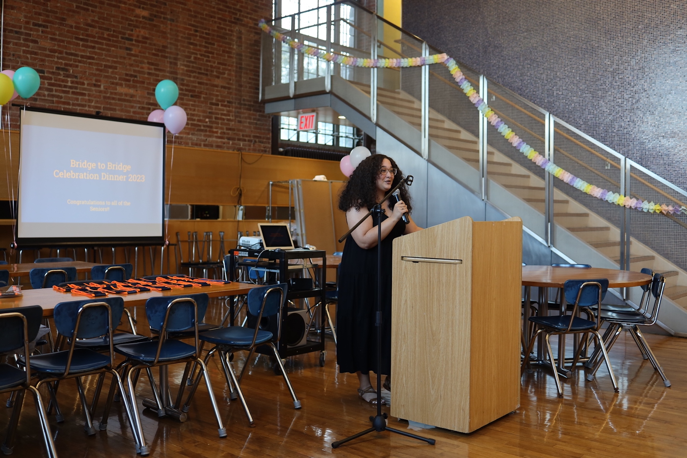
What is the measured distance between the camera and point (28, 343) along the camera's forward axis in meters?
2.88

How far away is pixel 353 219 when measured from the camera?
388cm

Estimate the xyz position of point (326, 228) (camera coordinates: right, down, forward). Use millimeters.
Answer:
(-281, -15, 9820)

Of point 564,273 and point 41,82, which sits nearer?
point 564,273

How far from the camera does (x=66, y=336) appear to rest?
3.10 m

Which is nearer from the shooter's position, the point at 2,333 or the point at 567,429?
the point at 2,333

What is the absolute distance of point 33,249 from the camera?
789cm

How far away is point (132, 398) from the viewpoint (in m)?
3.31

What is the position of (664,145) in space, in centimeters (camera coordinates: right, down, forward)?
(444, -116, 841)

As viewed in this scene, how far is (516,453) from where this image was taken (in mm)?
3195

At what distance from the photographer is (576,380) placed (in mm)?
4859

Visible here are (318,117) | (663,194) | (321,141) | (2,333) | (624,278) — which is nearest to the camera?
(2,333)

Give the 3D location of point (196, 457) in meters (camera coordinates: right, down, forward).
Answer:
(-0.76, 1.18, 3.13)

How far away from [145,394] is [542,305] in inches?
131

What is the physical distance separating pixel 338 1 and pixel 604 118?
15.1 feet

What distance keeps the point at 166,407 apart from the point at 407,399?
59.6 inches

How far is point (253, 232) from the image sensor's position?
34.8 ft

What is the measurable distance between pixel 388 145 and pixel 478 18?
3.39 m

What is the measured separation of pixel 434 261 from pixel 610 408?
179cm

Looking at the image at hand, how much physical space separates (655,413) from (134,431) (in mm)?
3265

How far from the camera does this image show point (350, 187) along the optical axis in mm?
3943

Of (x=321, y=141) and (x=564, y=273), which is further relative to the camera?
(x=321, y=141)

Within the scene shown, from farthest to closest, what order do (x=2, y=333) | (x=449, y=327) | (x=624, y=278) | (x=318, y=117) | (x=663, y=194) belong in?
(x=318, y=117), (x=663, y=194), (x=624, y=278), (x=449, y=327), (x=2, y=333)
